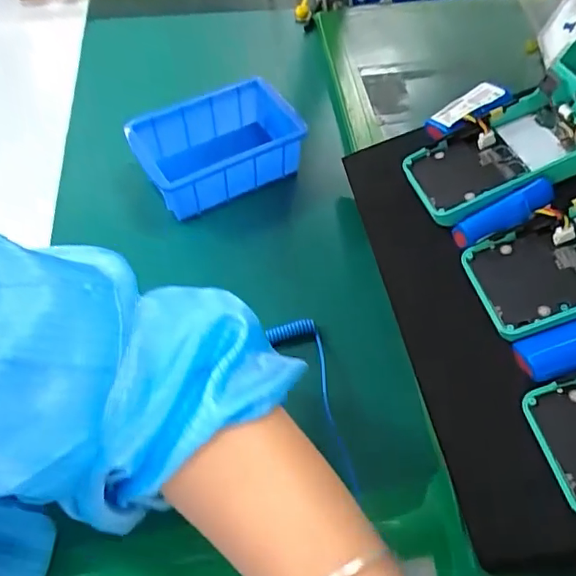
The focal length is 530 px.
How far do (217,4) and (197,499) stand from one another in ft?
1.817

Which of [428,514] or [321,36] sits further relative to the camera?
[321,36]

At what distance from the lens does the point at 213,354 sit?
0.247 metres

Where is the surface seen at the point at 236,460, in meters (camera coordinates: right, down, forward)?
(-0.024, 0.079, 0.242)

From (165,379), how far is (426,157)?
0.296 metres

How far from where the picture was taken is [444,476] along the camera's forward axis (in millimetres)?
350

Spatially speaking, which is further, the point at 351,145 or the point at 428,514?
the point at 351,145

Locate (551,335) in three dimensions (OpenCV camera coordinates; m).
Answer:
(0.162, 0.029, 0.326)

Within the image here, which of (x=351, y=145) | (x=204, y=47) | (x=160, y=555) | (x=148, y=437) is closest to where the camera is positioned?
(x=148, y=437)

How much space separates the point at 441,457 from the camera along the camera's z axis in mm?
360

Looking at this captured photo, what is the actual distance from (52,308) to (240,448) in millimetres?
103

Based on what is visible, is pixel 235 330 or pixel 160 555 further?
pixel 160 555

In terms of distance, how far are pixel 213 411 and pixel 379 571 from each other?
0.100m

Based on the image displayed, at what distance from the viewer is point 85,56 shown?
0.645 m

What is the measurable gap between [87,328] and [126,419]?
0.042 meters

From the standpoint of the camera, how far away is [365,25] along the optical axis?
1.952 ft

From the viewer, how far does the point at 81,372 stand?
0.712ft

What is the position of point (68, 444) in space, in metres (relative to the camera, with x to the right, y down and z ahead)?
(-0.084, 0.060, 0.204)

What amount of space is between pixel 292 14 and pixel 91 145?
1.031 feet

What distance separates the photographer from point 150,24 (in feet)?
1.920

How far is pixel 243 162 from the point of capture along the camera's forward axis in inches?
17.81

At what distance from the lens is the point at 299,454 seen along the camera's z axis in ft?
0.848

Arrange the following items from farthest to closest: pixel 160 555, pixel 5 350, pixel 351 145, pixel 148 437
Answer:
1. pixel 351 145
2. pixel 160 555
3. pixel 148 437
4. pixel 5 350
